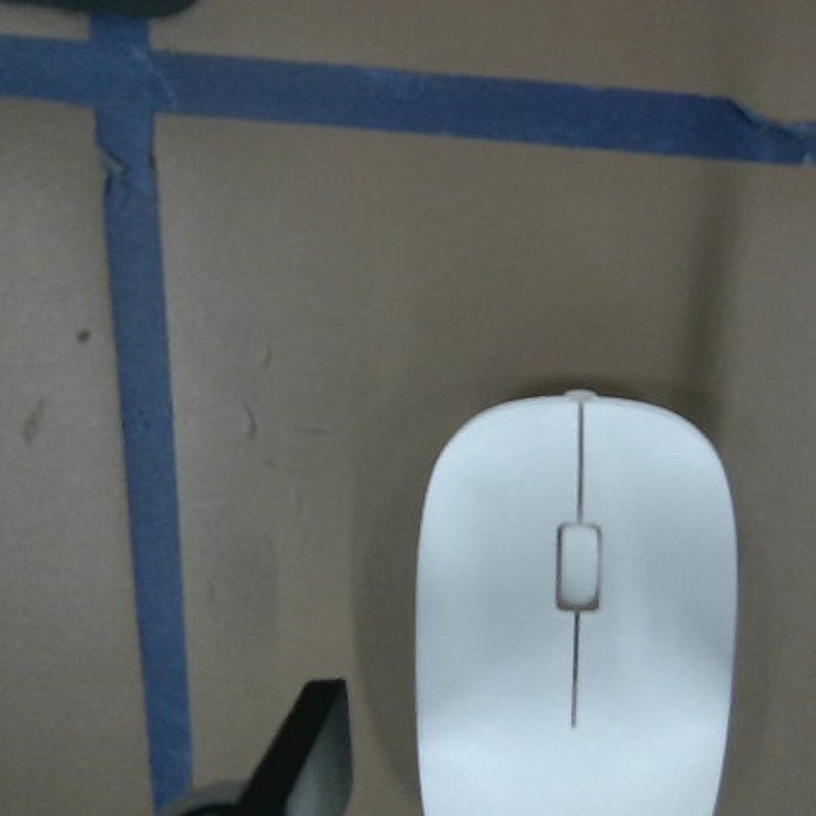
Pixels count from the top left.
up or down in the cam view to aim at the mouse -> The answer is up.
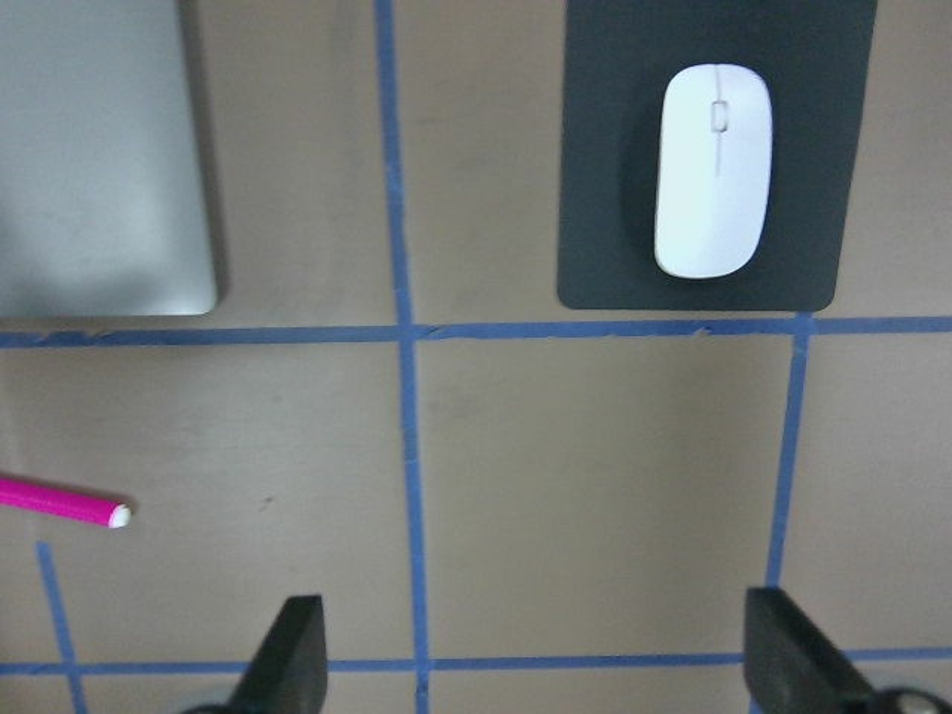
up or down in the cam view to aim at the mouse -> The answer is up.
